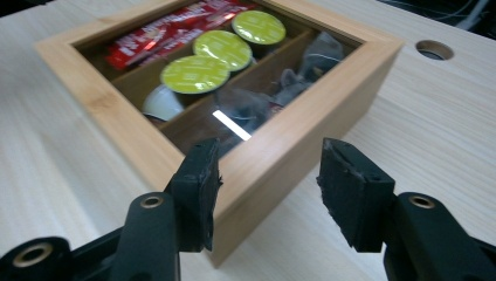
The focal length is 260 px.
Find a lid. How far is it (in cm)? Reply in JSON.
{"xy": [219, 43], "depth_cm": 24.0}
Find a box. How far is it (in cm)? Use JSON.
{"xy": [267, 163], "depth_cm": 14.6}
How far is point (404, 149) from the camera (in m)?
0.255
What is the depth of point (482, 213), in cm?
21.5
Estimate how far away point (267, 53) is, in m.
0.250
